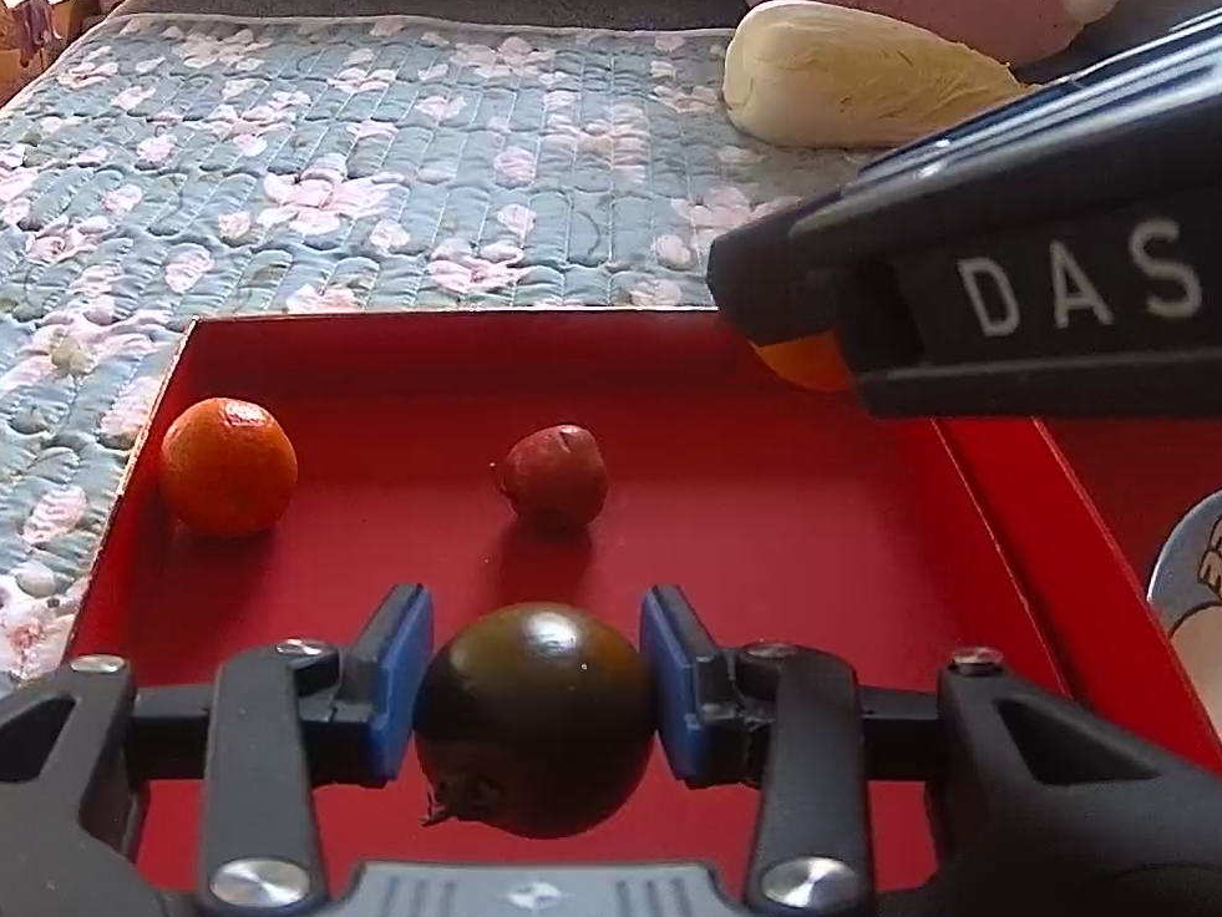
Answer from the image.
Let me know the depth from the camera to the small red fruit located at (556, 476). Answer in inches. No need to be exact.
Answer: It's about 11 inches away.
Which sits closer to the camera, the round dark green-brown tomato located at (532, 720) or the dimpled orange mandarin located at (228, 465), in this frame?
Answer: I'd say the round dark green-brown tomato.
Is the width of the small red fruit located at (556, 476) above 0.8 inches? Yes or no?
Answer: Yes.
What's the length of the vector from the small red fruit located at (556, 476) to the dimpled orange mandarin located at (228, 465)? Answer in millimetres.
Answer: Looks like 94 millimetres.
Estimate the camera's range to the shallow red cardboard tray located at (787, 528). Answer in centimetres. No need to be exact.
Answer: Depth: 28 centimetres.
